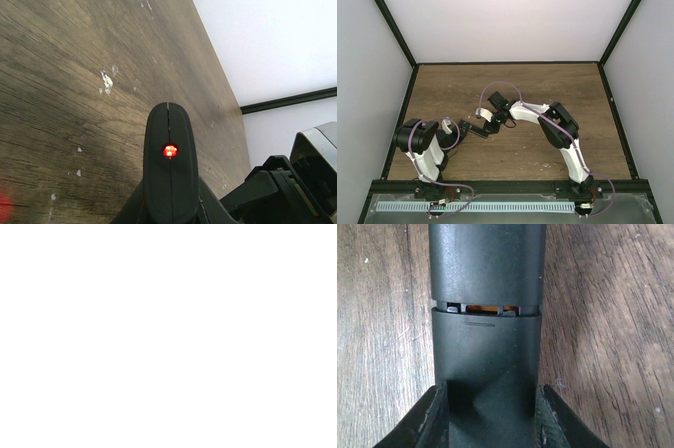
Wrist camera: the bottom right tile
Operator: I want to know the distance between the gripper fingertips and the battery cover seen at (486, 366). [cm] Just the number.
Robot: 1.6
